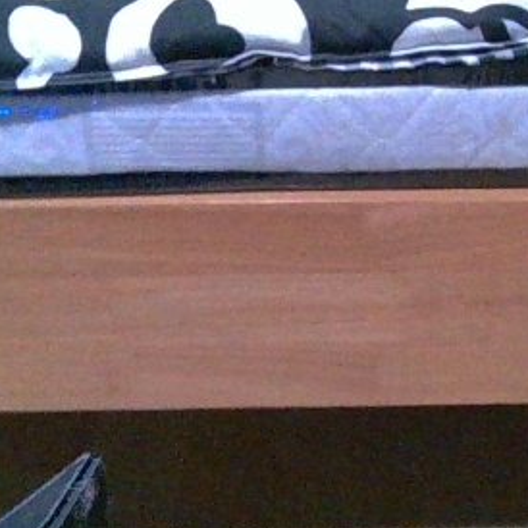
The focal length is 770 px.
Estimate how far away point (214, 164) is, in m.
0.495
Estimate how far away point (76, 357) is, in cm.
52.5
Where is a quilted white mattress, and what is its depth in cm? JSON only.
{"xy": [384, 130], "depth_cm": 49.2}
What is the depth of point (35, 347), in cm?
52.0
